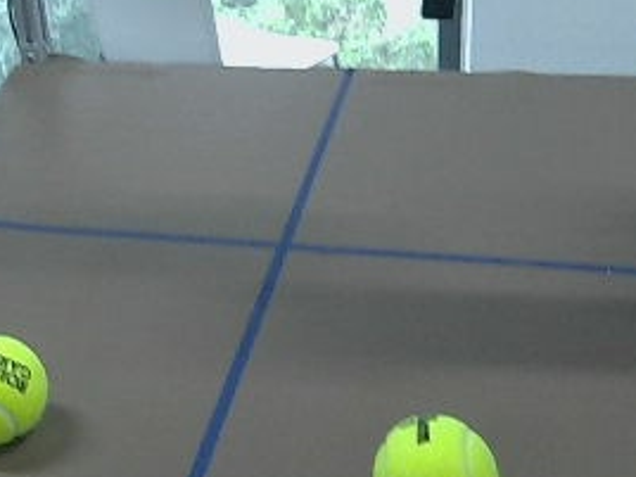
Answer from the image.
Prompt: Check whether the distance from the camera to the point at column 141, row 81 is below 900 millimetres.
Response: No

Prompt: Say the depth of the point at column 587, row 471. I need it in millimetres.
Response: The point at column 587, row 471 sits about 691 millimetres away.

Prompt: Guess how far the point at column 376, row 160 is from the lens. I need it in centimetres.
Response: Estimated at 106.0 centimetres.

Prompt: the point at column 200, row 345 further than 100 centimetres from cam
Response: No

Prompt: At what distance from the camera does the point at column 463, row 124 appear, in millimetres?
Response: Around 1123 millimetres.

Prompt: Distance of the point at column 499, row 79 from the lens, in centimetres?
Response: The camera is 122.5 centimetres from the point at column 499, row 79.

